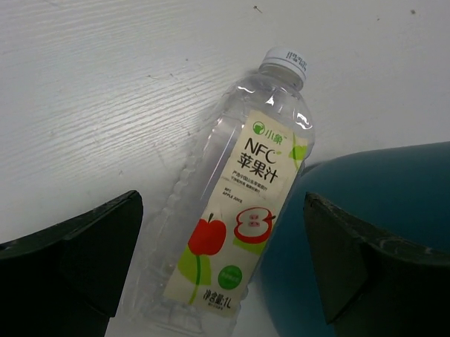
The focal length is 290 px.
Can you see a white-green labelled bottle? yes
